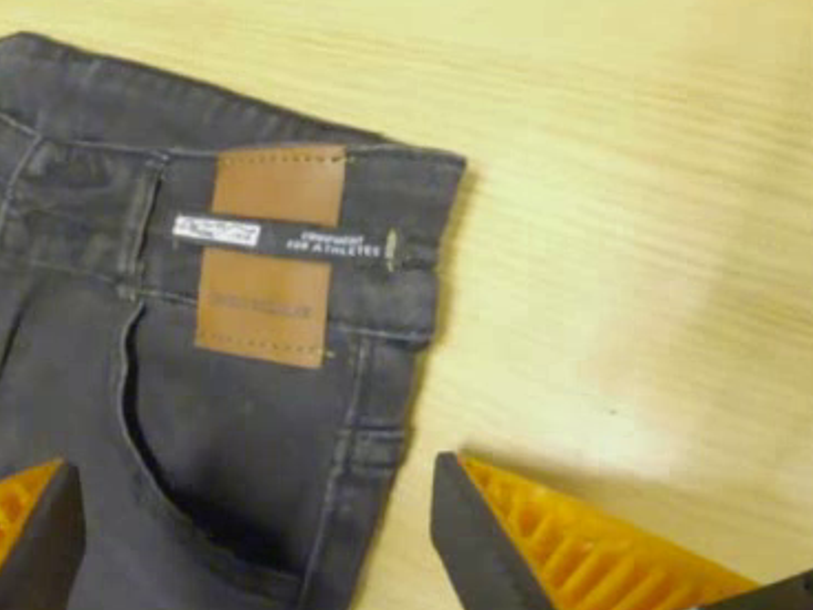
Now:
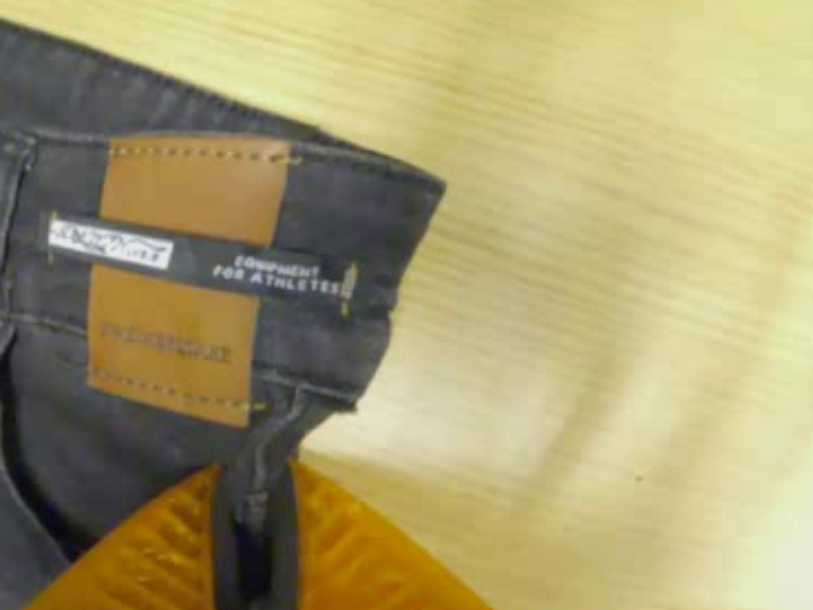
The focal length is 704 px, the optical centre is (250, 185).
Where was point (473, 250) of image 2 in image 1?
[544, 220]
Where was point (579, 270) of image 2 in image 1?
[619, 226]
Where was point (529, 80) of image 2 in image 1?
[572, 65]
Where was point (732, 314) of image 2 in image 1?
[772, 264]
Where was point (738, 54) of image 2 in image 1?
[768, 20]
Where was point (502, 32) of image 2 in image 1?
[550, 27]
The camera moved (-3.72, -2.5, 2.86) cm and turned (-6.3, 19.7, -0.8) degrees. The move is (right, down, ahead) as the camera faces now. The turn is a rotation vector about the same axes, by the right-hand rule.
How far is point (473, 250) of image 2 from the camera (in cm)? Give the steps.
Match in image 1: (544, 220)
Lens distortion: too large to triangulate
Depth by eye ≈ 13.6 cm
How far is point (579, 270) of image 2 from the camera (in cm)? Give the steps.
Match in image 1: (619, 226)
Lens distortion: too large to triangulate
Depth by eye ≈ 13.0 cm
